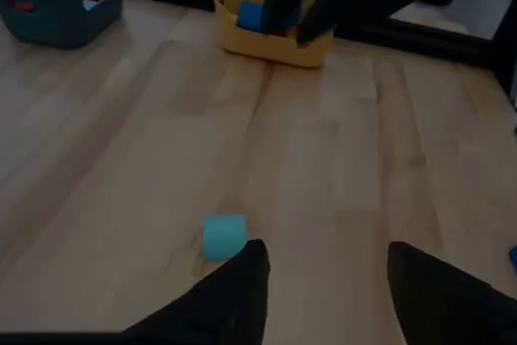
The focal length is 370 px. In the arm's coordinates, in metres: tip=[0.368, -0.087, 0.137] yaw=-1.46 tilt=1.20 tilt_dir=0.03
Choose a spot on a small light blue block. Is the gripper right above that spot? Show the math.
Small light blue block: pixel (224, 227)
Going straight down, the gripper lands: below the image
Error right in the image: about -0.042 m
Error up in the image: about 0.108 m
Image right, in the arm's axes = (cos(yaw), sin(yaw)) = (cos(-1.46), sin(-1.46)) = (0.111, -0.994)
Image up, in the arm's axes = (-sin(yaw), cos(yaw)) = (0.994, 0.111)
Move = error right * image right + error up * image up = -0.042 * (0.111, -0.994) + 0.108 * (0.994, 0.111) = (0.103, 0.054) m
Goal = tip + move = (0.368, -0.087) + (0.103, 0.054) = (0.471, -0.033) m
Distance to move = sqrt(0.103^2 + 0.054^2) = 0.116 m
Lined up (within 0.02 m)? 0.116 >= 0.02, so no
